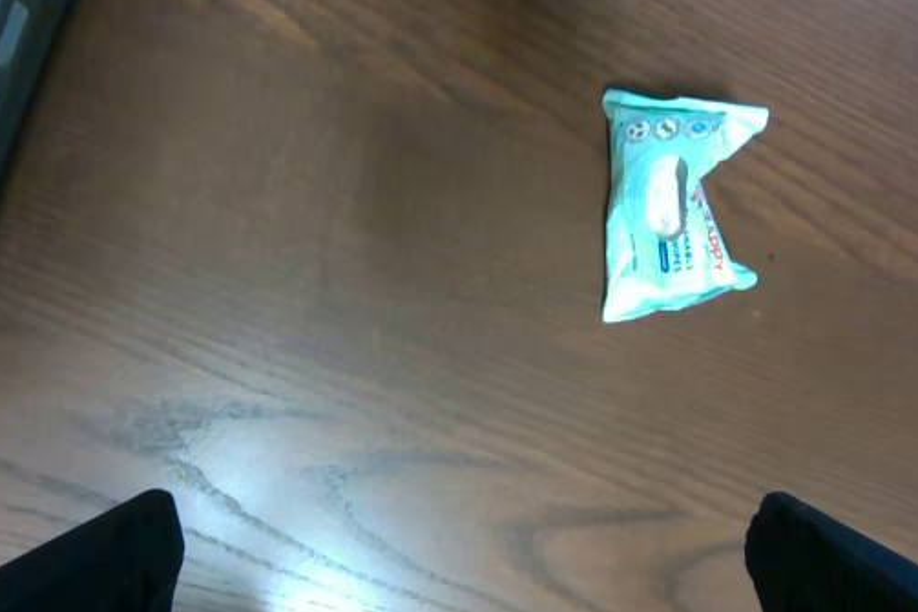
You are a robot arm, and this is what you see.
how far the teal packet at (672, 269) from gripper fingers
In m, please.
~0.274 m.
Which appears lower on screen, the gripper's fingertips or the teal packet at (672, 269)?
The gripper's fingertips.
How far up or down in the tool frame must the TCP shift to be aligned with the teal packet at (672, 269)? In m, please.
Down 0.052 m.
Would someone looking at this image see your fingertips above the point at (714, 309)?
No.
